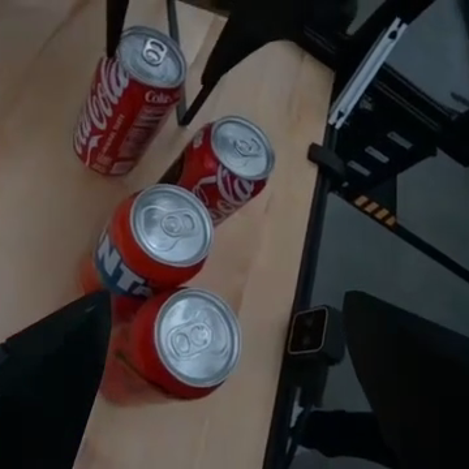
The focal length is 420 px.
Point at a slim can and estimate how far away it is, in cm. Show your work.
Position in the image: (176, 349)
Edge pixels: (164, 292), (174, 399)
Size in pixels = √((174 - 164)² + (399 - 292)²) = 107 px
True size ≈ 5.7 cm
Depth = focal length × true size / size in pixels = 420 × 5.7 / 107 = 22.4 cm
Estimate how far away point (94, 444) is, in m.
0.302
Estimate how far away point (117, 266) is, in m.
0.257
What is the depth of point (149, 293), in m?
0.265
